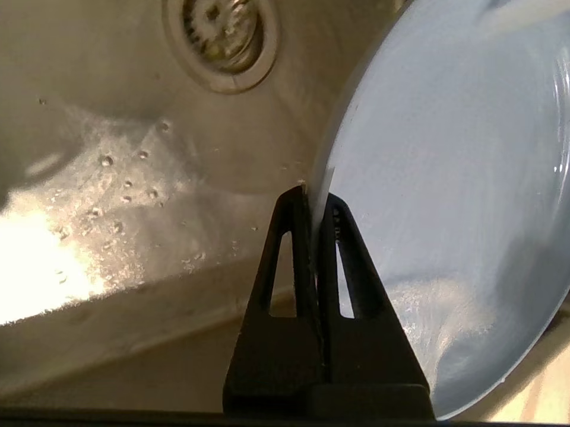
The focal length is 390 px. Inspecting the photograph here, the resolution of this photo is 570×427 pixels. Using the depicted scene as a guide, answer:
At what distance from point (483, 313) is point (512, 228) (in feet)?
0.150

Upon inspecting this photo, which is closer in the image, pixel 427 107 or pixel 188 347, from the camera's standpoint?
pixel 427 107

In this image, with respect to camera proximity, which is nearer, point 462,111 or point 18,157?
point 462,111

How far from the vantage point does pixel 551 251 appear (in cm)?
20.7

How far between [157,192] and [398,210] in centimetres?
22.1

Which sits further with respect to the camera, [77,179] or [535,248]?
[77,179]

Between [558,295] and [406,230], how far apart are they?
0.108 metres

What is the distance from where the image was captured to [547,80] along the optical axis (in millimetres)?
178

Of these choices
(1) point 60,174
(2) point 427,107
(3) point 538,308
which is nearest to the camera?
(2) point 427,107

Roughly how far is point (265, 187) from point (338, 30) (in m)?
0.201

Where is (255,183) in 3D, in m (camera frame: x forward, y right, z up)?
(0.378, -0.029, 0.030)

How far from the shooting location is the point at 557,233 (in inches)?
8.15

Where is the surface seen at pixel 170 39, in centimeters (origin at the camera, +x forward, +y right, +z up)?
(31.1, -9.3, 14.2)

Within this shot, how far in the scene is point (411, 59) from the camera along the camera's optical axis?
0.427ft

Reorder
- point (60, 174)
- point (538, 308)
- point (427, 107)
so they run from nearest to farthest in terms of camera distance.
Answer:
point (427, 107) < point (538, 308) < point (60, 174)

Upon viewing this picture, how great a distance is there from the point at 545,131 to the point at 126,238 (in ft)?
0.920

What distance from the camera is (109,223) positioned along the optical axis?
0.957 feet

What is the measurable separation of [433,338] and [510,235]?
68mm

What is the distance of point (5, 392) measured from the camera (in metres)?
0.253

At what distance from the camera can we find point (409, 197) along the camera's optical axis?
0.155 metres

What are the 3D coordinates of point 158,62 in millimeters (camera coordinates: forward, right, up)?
(306, -102, 122)

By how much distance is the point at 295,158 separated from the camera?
16.08 inches

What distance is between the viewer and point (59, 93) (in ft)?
0.863
